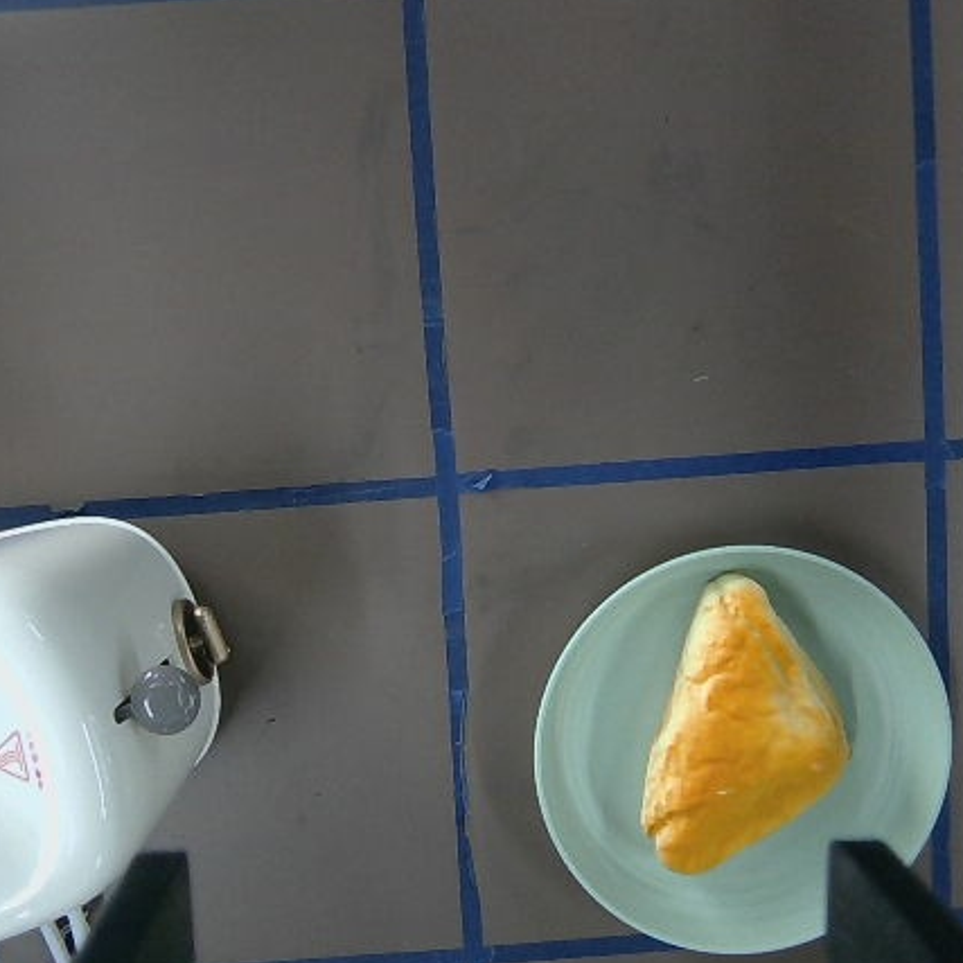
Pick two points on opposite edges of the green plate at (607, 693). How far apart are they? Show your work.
Actual span ≈ 20.2 cm
Opposite edges: (577, 876), (902, 614)
Apparent span = √((902 − 577)² + (876 − 614)²) = 417 px
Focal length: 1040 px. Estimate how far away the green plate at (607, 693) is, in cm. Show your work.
Depth = focal length × actual span ÷ apparent span = 1040 × 20.2 ÷ 417 = 50.4 cm
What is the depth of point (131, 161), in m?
0.49
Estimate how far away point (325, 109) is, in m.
0.49
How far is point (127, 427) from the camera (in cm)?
49.9
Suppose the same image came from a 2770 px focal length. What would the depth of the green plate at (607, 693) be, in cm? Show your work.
Depth = focal length × actual span ÷ apparent span = 2770 × 20.2 ÷ 417 = 134.2 cm
